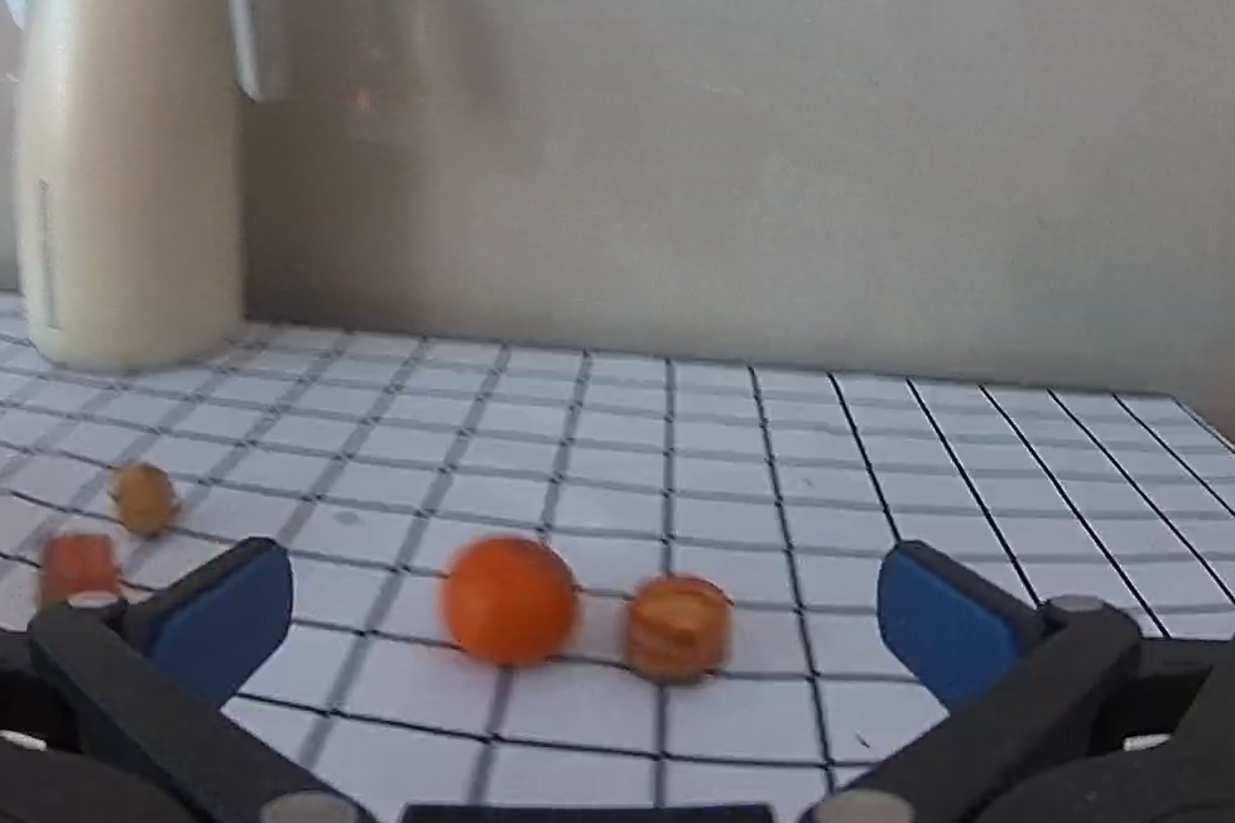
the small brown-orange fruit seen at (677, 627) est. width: 0.03 meters
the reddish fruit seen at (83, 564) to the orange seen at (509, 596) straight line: 0.14 meters
